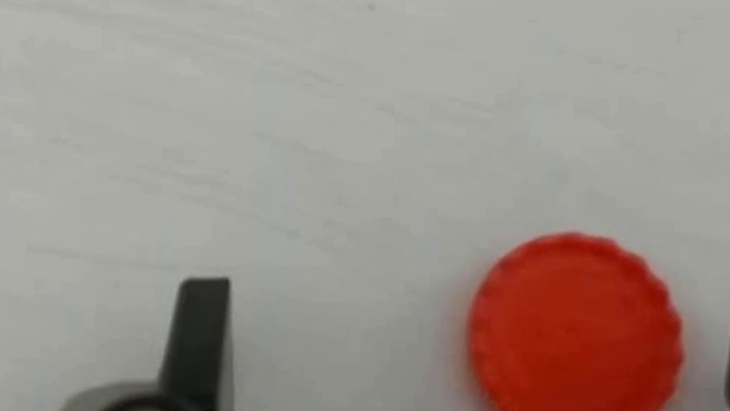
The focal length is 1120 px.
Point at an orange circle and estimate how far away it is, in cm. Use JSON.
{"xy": [575, 340], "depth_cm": 16.8}
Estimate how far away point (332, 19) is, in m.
0.185
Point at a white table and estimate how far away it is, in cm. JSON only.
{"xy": [34, 43], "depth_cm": 18.2}
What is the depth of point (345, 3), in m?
0.186
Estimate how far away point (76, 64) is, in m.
0.182
